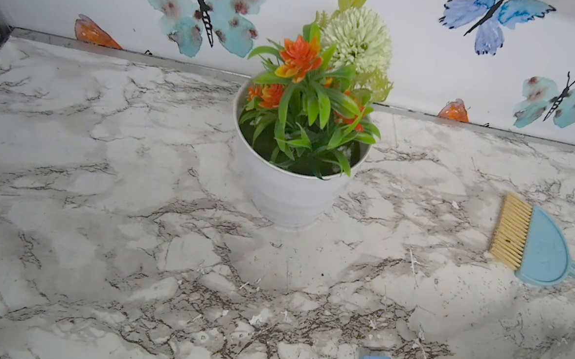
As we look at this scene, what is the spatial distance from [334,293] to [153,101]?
1.033 feet

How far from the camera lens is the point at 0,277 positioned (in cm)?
30.7

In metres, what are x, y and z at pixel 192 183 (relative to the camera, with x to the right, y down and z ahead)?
(-0.105, 0.007, 0.386)

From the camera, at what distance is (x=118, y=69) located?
466 mm

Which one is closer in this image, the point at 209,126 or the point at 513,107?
the point at 209,126

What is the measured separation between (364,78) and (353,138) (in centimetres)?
4.4

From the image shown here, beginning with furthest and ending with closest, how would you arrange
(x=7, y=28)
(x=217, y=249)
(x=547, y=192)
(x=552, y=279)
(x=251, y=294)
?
(x=7, y=28), (x=547, y=192), (x=552, y=279), (x=217, y=249), (x=251, y=294)

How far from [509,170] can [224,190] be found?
1.368 ft

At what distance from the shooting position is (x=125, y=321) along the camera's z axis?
298mm

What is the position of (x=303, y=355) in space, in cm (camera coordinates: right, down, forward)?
(1.6, 15.7, 29.7)

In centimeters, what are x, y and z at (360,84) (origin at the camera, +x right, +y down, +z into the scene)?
(5.9, -6.9, 26.5)

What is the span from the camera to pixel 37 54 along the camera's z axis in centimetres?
45.9

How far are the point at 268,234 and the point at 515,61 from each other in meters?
0.42

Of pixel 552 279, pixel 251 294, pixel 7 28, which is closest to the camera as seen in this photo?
pixel 251 294

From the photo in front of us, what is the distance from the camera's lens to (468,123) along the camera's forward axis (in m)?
0.52

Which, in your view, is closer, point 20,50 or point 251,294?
point 251,294

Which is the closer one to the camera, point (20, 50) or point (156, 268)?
point (156, 268)

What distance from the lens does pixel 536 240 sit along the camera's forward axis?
15.73 inches

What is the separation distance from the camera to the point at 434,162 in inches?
18.07

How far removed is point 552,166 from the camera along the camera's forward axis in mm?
492

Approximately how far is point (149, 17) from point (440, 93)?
0.43 m

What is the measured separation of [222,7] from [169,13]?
72 millimetres

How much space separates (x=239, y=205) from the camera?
0.38 m
